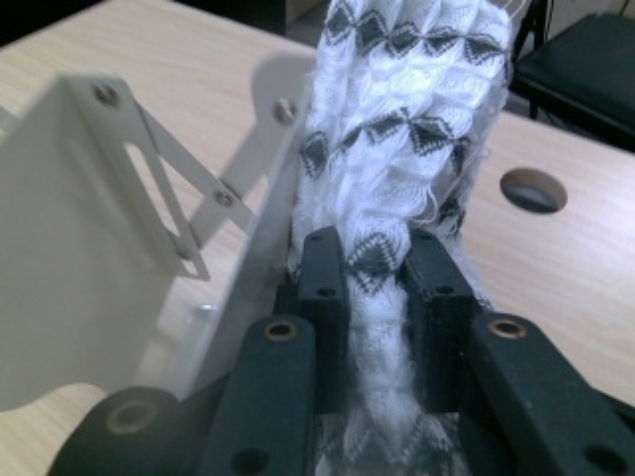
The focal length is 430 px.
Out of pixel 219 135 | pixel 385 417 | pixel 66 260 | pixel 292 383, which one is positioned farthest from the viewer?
pixel 219 135

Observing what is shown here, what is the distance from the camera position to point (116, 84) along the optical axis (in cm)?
15.1

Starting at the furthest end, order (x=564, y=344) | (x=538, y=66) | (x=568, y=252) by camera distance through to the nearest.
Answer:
(x=538, y=66)
(x=568, y=252)
(x=564, y=344)

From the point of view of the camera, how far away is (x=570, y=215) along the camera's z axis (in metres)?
0.307

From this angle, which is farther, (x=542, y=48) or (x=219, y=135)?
(x=542, y=48)

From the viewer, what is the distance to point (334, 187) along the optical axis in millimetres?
105

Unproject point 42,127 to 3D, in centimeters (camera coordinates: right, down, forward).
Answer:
(-9.3, -3.8, 14.8)

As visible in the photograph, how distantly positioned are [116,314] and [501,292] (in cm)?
22.0

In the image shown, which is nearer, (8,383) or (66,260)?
(8,383)

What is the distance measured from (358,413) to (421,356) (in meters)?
0.016

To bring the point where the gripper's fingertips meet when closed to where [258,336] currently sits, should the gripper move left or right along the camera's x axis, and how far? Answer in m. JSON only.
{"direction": "left", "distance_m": 0.021}

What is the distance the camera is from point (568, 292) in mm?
268

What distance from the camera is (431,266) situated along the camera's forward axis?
0.277 feet

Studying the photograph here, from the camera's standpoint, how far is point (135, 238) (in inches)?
8.23

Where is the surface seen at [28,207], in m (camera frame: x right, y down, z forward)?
(-0.097, -0.010, 0.146)

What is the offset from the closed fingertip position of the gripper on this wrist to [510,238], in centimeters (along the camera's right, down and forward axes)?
(12.2, -0.6, 18.3)

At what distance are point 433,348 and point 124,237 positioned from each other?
0.165 metres

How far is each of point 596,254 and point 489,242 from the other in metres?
0.071

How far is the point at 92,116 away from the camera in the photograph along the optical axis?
6.35 inches

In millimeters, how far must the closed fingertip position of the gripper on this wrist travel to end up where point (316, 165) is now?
28

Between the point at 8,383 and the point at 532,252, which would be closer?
the point at 8,383

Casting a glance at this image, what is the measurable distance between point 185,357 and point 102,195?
0.111m

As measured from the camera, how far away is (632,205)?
0.311 metres

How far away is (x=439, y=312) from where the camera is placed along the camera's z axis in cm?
7.6

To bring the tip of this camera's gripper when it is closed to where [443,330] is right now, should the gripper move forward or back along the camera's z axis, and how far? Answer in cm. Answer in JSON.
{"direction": "back", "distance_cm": 3.6}

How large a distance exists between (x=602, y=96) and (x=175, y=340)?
867mm

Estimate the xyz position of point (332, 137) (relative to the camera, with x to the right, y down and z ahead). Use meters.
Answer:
(0.004, -0.026, 0.112)
